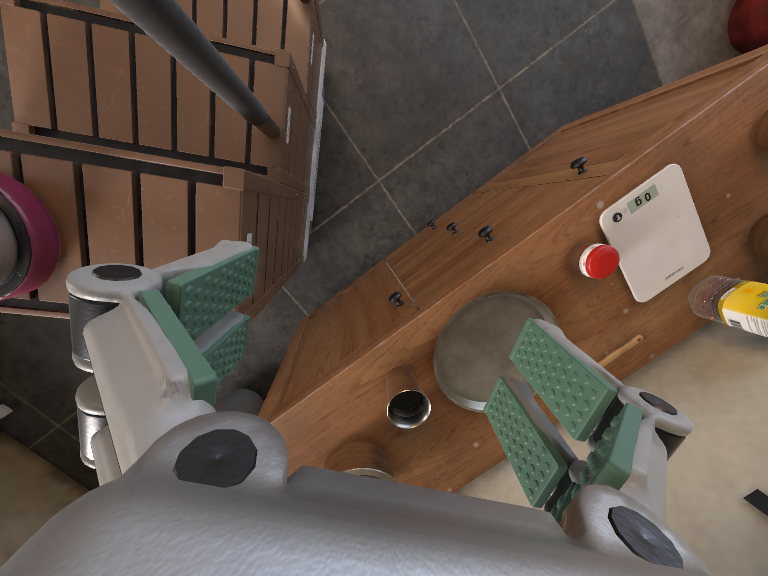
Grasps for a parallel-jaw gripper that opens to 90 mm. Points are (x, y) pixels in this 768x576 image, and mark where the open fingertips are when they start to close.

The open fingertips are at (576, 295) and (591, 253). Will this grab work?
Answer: No

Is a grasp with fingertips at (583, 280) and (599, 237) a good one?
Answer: Yes

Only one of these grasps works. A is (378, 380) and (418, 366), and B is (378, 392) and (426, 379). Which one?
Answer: B

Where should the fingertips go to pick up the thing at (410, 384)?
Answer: [[382, 392], [422, 378]]

